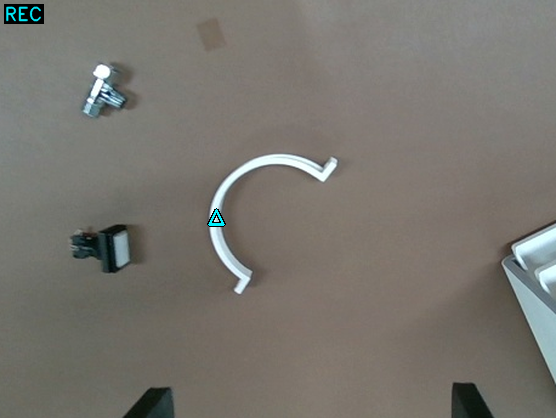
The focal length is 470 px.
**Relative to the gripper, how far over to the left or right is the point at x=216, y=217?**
Left 0.141 meters

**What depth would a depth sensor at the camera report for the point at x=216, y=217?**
0.552 meters

